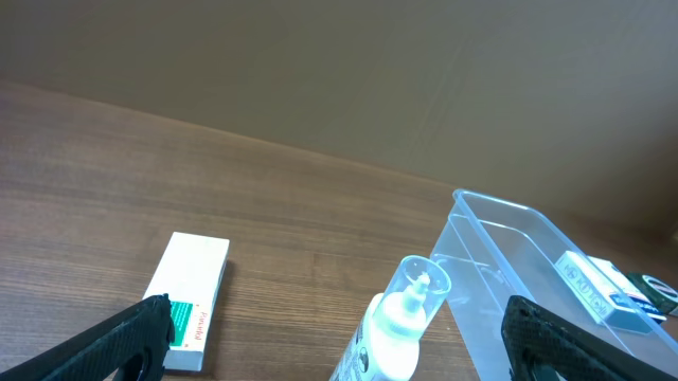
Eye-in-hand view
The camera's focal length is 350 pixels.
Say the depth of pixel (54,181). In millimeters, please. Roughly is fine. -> Pixel (54,181) sits about 355 mm away.
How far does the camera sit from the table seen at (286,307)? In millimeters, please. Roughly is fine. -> The table seen at (286,307) sits about 312 mm away.
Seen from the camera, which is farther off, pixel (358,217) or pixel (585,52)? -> The farther one is pixel (585,52).
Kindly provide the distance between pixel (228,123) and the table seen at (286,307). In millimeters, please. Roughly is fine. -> Best guess: 373 mm.
